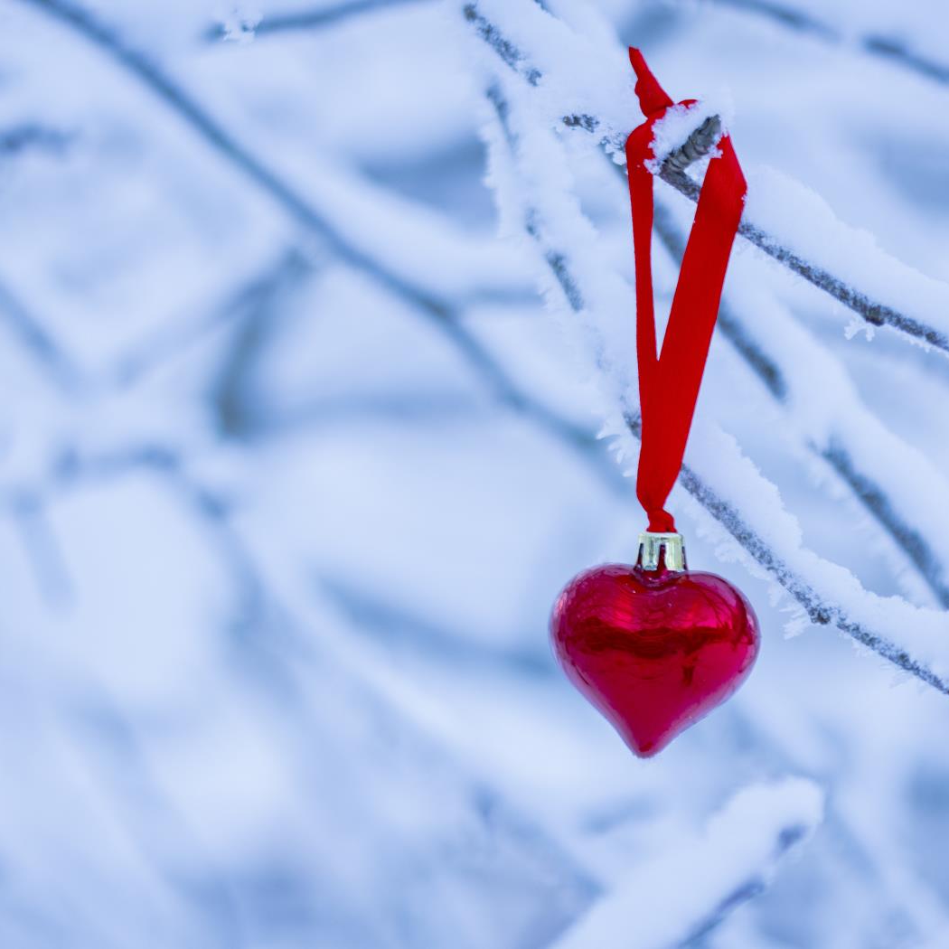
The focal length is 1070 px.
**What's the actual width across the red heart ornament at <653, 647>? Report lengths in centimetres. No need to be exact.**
5 centimeters

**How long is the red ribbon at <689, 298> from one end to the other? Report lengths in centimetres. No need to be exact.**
11 centimeters

